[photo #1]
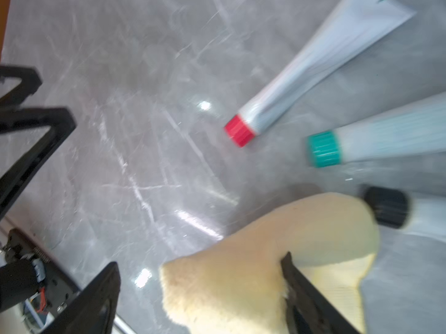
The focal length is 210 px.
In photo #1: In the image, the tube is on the right.
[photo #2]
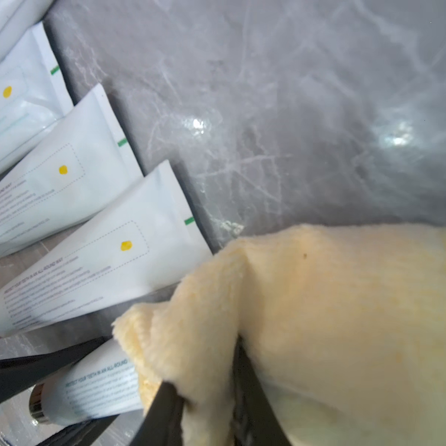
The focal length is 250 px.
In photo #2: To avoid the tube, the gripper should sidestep right.
